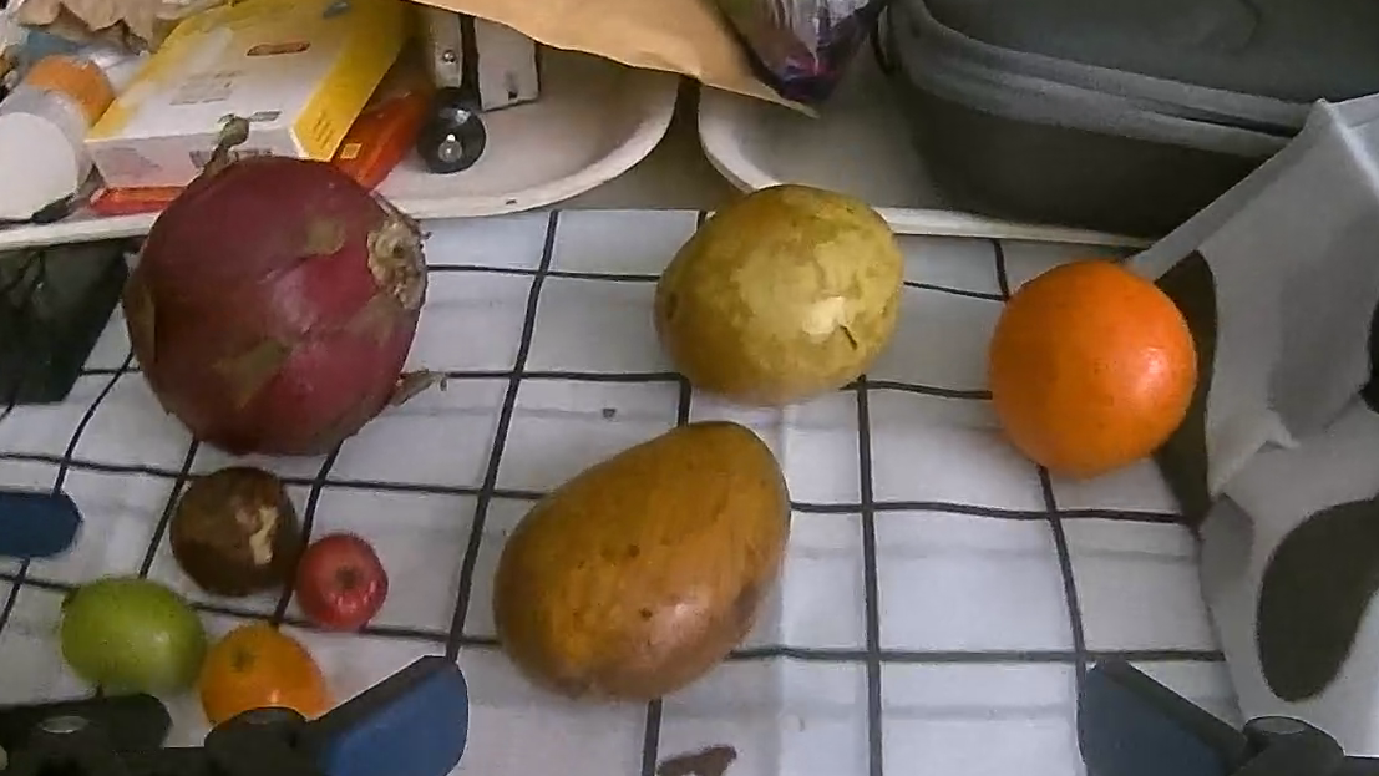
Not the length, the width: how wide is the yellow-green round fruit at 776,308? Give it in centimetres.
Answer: 5.7 cm
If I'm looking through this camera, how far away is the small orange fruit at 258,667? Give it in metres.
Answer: 0.161 m
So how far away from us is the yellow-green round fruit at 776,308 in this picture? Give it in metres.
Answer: 0.207 m
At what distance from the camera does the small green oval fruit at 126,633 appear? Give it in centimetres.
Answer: 16.8 cm
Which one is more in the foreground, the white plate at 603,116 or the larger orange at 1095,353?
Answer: The larger orange
